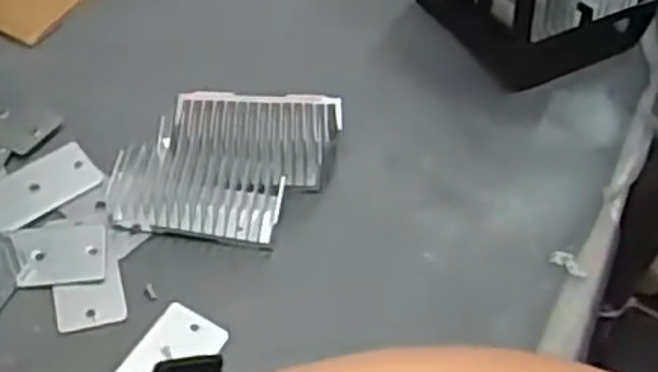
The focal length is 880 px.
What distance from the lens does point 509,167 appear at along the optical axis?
0.51 metres

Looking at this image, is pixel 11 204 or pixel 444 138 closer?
pixel 11 204

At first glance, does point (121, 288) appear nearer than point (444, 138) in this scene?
Yes

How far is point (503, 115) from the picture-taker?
1.772 ft

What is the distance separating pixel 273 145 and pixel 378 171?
6.7 cm

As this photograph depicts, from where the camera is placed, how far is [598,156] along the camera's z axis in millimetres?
527

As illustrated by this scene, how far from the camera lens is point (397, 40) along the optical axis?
58.0 centimetres

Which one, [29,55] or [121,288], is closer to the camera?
[121,288]

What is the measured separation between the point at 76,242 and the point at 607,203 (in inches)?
11.69

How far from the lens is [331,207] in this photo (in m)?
0.50

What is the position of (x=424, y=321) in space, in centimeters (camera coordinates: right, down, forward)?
(4.8, 6.8, 44.7)

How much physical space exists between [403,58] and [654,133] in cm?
15.9

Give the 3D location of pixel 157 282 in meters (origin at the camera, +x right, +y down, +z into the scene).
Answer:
(-0.090, 0.050, 0.457)

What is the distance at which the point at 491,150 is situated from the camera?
52.3 cm

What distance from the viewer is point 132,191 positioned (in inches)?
18.58

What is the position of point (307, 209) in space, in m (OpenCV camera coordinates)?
(-0.013, 0.013, 0.497)

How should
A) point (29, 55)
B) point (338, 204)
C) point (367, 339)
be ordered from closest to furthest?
point (367, 339)
point (338, 204)
point (29, 55)

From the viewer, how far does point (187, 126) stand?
481 mm

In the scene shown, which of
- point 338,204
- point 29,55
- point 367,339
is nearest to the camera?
point 367,339

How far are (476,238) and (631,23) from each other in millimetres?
198

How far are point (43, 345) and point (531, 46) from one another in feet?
1.08

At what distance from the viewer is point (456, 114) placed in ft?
1.77
